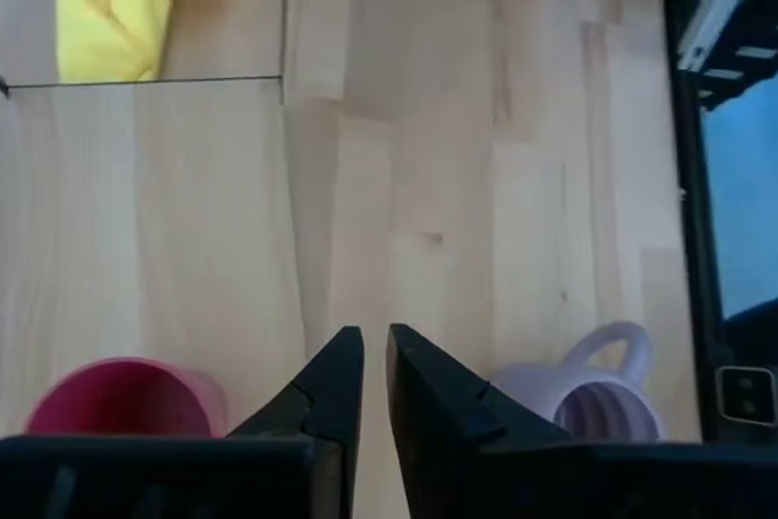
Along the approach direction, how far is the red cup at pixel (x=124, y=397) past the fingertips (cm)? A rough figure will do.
9
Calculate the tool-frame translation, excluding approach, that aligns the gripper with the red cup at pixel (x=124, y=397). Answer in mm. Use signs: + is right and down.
(-109, 79)
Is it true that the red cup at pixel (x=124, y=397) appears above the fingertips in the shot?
no
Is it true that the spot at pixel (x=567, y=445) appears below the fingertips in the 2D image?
yes
